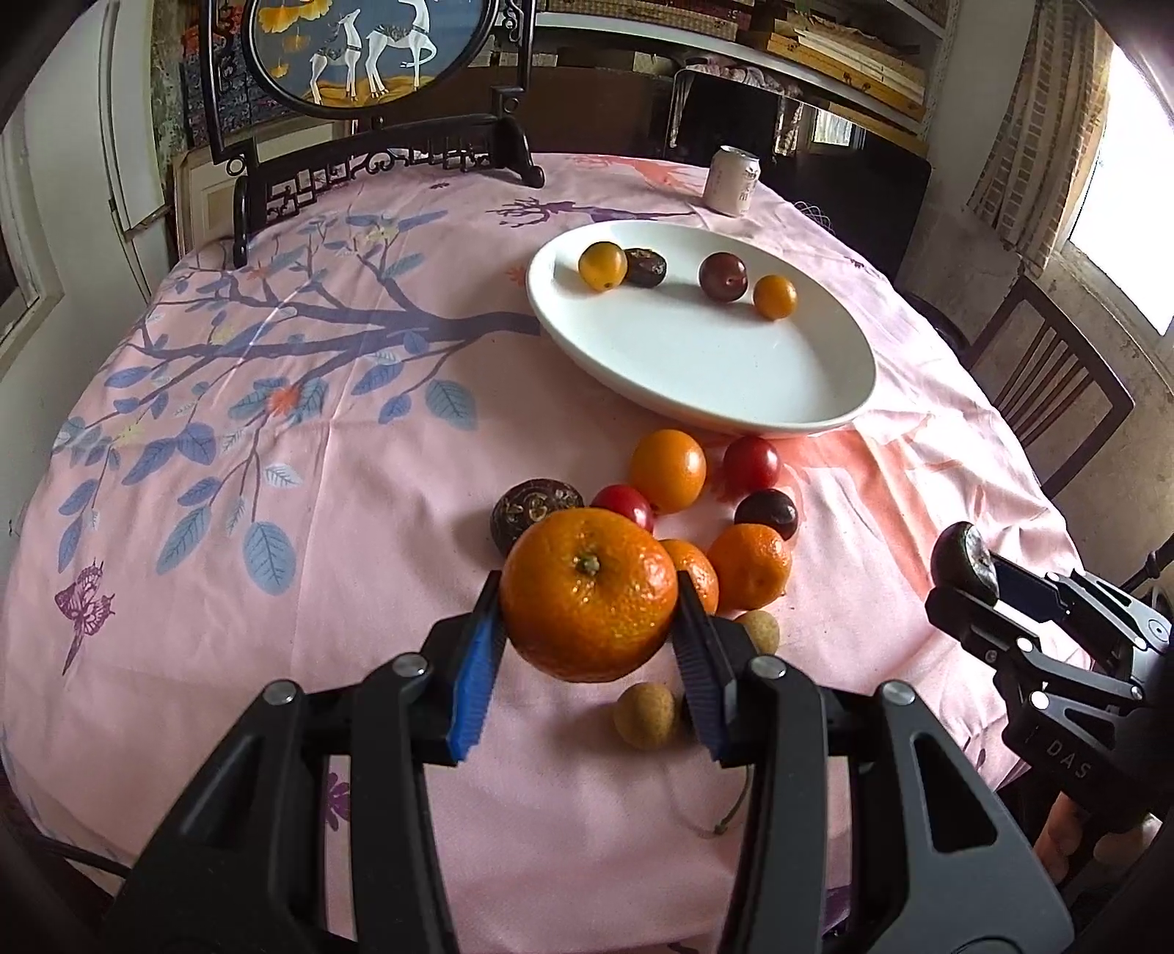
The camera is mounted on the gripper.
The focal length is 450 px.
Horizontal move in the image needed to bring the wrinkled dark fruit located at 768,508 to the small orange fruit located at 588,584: left.
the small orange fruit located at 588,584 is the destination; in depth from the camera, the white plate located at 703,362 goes closer
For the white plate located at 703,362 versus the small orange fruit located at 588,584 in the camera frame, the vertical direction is up.
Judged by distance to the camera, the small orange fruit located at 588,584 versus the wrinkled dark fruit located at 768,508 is closer.
